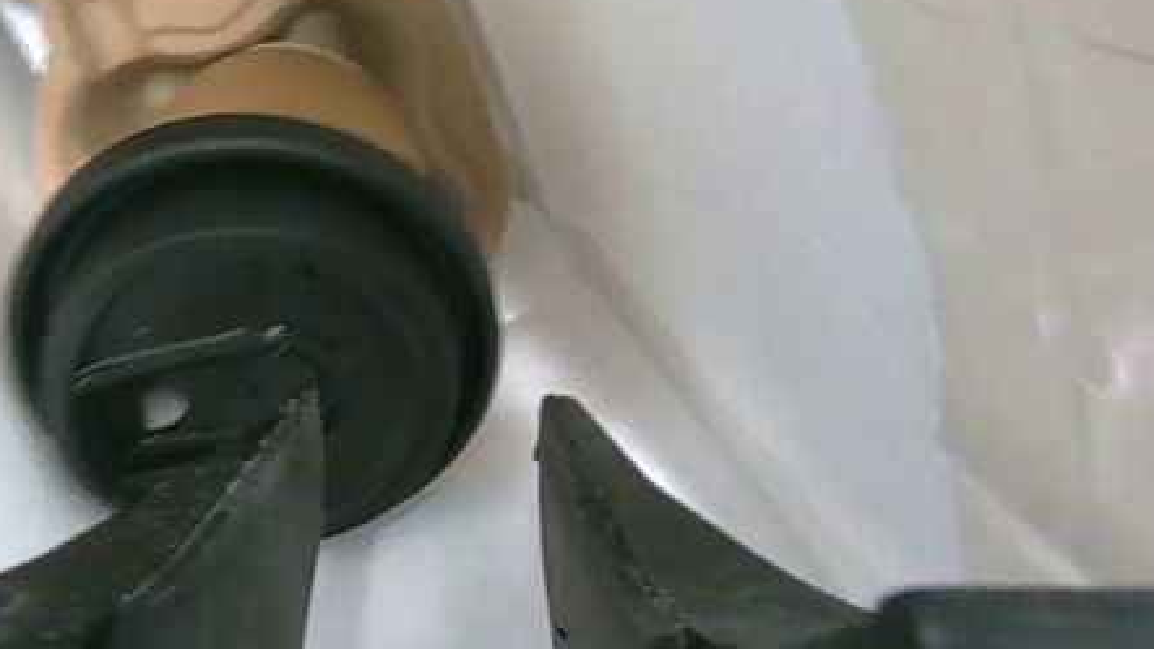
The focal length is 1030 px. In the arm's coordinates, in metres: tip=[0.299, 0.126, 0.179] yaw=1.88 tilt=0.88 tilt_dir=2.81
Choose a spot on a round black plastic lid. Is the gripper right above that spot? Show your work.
Round black plastic lid: at (227, 267)
Spot straight below the gripper: (332, 369)
Error right in the picture ≈ -0.015 m
Error up in the picture ≈ 0.018 m
Picture right, in the arm's axes = (cos(yaw), sin(yaw)) = (cos(1.88), sin(1.88)) = (-0.304, 0.953)
Picture up, in the arm's axes = (-sin(yaw), cos(yaw)) = (-0.953, -0.304)
Move = error right × picture right + error up × picture up = -0.015 × (-0.304, 0.953) + 0.018 × (-0.953, -0.304) = (-0.013, -0.020) m
New position = tip + move = (0.299, 0.126) + (-0.013, -0.020) = (0.286, 0.106) m
Length of the move = √((-0.013)² + (-0.020)²) = 0.024 m
Lined up (within 0.02 m)? 0.024 ≥ 0.02, so no
